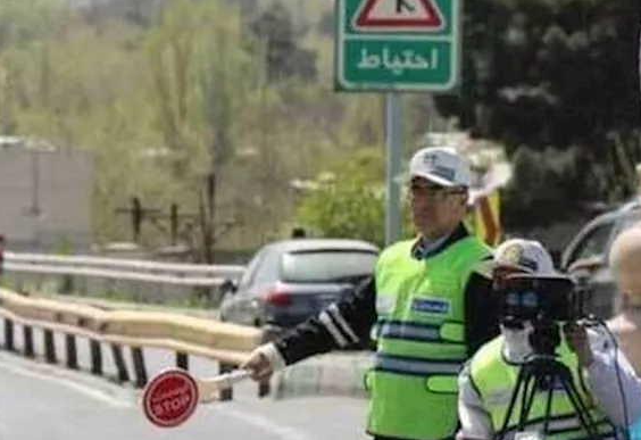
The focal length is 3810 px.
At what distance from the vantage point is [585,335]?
10.7 m

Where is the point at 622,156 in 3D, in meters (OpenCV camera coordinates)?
(5.40, -1.14, 68.27)

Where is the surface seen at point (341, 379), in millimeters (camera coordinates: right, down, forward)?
(182, 1375, 32904)

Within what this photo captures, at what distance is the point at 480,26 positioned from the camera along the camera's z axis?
74885mm

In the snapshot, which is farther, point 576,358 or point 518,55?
point 518,55

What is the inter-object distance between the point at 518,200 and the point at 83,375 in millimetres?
34313

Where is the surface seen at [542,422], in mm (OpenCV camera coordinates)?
(630, 574, 10803)

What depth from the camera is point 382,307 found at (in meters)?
12.3

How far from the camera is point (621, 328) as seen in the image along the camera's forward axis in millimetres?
28497

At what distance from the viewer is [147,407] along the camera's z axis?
11873 millimetres

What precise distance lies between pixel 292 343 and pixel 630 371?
1890 mm

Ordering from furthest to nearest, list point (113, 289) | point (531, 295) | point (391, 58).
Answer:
point (113, 289)
point (391, 58)
point (531, 295)

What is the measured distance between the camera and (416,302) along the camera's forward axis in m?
12.1

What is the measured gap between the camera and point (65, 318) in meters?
39.8

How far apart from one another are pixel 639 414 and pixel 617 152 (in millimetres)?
60817

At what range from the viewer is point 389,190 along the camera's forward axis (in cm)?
2476

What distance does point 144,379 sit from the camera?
36379mm

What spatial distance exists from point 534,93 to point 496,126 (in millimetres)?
1499

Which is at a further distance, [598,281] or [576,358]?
[598,281]

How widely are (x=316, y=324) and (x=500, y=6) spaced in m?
63.5

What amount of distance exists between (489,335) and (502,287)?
1270mm

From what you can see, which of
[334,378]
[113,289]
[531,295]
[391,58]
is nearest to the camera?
[531,295]

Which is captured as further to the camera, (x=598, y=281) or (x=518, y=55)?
(x=518, y=55)
